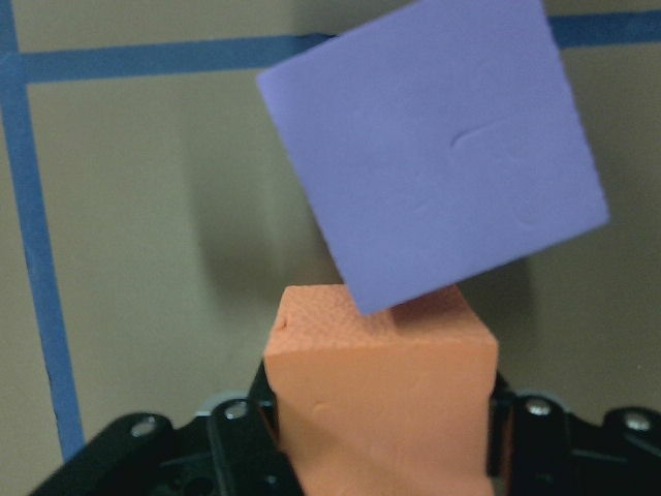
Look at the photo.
Say which is nearer to the lens: the spot at 233,151 or the spot at 285,101. Return JSON. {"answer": "spot at 285,101"}
Based on this photo, what's the distance between the spot at 285,101 and the spot at 31,352? (in mm) A rough figure will do. Return JSON. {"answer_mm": 147}
How far is the spot at 423,107 from where the picture was taken? (in mm) A rough figure will do. Return JSON. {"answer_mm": 102}
Does the spot at 201,234 appear closer to the camera than the spot at 367,439 in this picture? Return JSON. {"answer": false}
Say the depth of the spot at 523,116. (in mm) A rough figure will do. Return JSON. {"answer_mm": 102}
For this image, determine the depth of the spot at 31,352. (in mm) A rough figure will do. Return JSON. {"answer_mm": 180}
